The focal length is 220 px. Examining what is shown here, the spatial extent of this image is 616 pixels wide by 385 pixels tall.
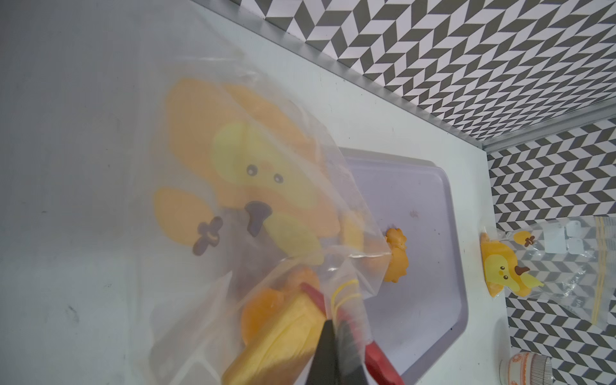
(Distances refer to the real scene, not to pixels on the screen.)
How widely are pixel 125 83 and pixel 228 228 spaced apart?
11.6 cm

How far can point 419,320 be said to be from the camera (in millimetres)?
330

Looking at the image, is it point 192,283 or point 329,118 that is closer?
point 192,283

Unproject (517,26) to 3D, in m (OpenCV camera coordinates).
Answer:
(0.248, -0.210, 0.274)

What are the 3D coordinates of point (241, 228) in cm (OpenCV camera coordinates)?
(-6.3, 2.0, 17.2)

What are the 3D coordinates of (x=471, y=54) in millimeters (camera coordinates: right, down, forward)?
(218, -201, 312)

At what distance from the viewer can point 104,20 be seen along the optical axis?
14.6 centimetres

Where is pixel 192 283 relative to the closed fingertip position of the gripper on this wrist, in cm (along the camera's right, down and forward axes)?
(-9.2, 0.4, 5.8)

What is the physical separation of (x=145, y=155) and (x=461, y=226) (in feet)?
1.73

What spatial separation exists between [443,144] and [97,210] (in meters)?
0.53

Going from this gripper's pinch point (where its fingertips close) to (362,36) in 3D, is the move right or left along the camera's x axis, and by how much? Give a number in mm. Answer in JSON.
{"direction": "right", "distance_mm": 52}

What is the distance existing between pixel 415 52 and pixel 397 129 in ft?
0.34

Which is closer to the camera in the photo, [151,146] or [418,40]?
[151,146]

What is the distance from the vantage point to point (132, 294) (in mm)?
136

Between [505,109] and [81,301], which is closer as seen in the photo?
[81,301]

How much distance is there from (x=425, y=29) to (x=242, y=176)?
279 millimetres

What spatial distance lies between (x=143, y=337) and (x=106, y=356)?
0.02 metres

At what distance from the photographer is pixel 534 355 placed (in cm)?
46.1

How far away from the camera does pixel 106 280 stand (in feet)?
0.43

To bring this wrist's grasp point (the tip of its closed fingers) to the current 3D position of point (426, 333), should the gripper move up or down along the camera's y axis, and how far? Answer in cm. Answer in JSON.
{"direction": "down", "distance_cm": 14.0}

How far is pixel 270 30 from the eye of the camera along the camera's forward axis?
0.772ft

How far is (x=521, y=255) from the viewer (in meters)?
0.44

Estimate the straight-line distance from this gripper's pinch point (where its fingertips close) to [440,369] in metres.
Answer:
0.36

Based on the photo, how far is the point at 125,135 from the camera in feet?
0.47

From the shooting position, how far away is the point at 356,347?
74 mm

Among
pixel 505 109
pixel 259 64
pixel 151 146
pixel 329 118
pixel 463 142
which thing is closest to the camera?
pixel 151 146

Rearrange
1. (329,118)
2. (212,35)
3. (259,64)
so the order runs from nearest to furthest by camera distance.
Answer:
(212,35) → (259,64) → (329,118)
